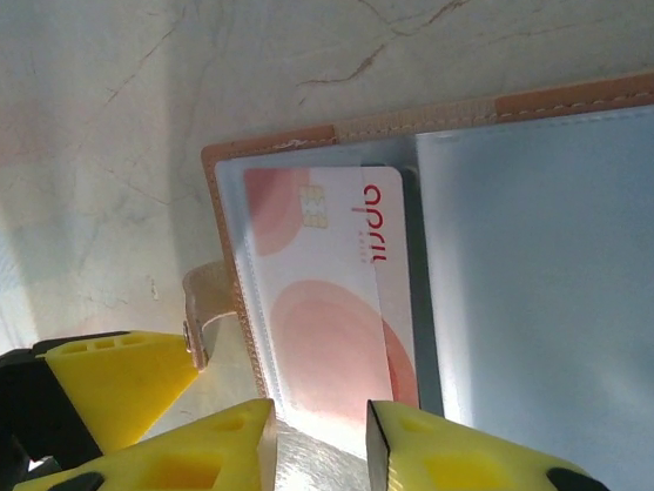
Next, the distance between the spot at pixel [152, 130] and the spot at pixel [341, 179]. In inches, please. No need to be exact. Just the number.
4
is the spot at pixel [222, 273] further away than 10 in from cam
nope
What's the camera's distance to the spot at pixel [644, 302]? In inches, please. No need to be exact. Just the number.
3
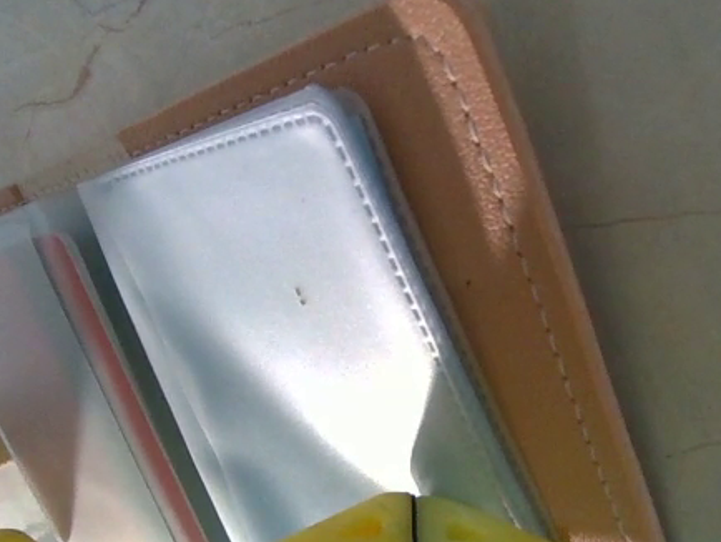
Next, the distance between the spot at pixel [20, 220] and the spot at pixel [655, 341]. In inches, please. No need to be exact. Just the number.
4
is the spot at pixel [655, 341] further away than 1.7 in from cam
yep
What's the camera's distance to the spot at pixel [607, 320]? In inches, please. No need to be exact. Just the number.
3
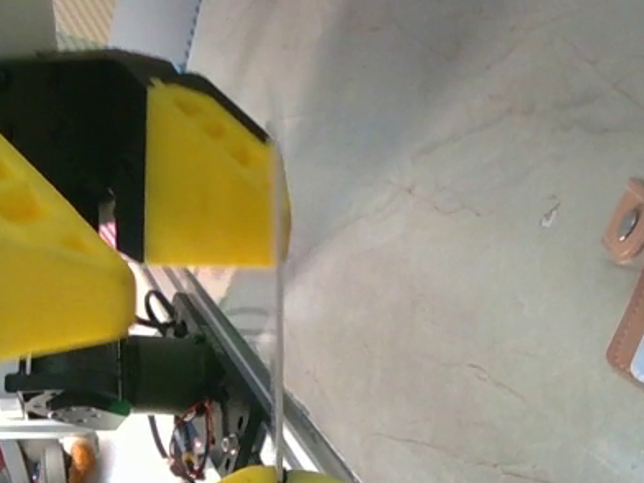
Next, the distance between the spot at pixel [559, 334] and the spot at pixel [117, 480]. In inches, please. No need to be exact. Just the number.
24
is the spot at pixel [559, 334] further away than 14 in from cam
nope
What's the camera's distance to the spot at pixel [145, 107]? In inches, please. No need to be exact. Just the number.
7
